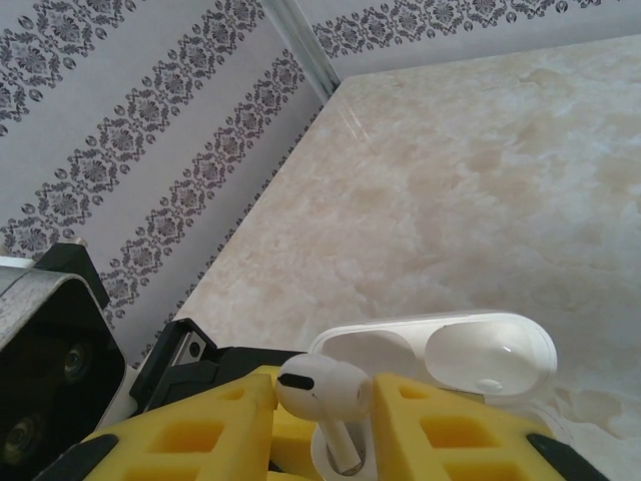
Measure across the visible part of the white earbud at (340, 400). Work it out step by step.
True size ≈ 1.5 cm
Opposite edges: (316, 421), (368, 377)
Apparent size = √((368 − 316)² + (421 − 377)²) = 68 px
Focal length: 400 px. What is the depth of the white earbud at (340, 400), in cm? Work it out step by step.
Depth = focal length × true size ÷ apparent size = 400 × 1.5 ÷ 68 = 8.8 cm
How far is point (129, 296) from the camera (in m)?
0.618
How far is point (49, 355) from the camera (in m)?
0.083
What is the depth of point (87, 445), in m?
0.061
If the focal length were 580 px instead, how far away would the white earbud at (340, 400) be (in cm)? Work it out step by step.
Depth = focal length × true size ÷ apparent size = 580 × 1.5 ÷ 68 = 12.8 cm
